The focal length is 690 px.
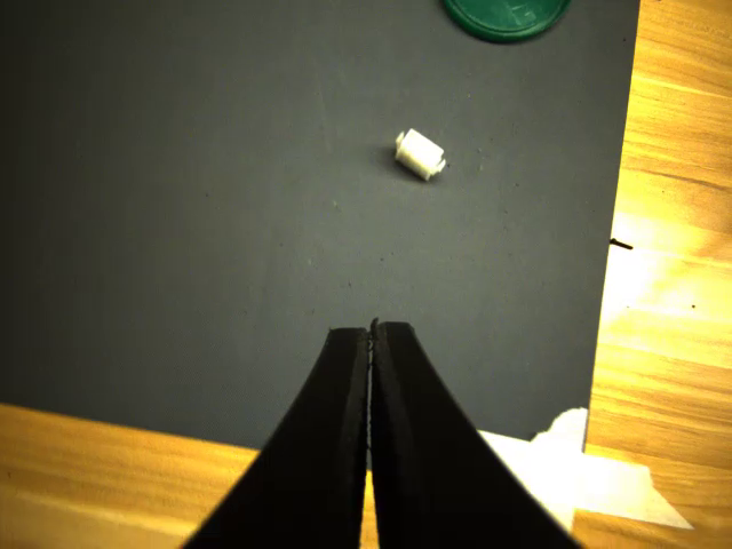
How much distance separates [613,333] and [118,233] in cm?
23.4

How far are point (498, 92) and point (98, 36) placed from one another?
0.201m

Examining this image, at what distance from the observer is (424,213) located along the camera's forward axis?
333 mm

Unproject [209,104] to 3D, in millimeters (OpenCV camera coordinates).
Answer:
(-76, -82, 339)

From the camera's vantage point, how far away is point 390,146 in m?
0.339

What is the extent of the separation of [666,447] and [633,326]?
55 millimetres

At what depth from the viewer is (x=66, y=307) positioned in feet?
1.032

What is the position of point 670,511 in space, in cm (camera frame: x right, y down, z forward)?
(13.3, 10.4, 30.7)

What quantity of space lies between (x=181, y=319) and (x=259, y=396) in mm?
50

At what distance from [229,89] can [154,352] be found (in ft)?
0.432

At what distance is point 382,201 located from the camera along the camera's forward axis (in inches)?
13.14

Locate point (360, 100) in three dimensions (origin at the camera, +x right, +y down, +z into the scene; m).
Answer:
(-0.003, -0.086, 0.344)

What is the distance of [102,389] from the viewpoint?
0.308m

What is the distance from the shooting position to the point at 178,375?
0.311 m

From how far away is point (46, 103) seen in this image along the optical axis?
0.335 meters

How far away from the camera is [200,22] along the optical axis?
35.1cm

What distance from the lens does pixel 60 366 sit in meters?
0.309

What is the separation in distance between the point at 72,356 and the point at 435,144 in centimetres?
19.4
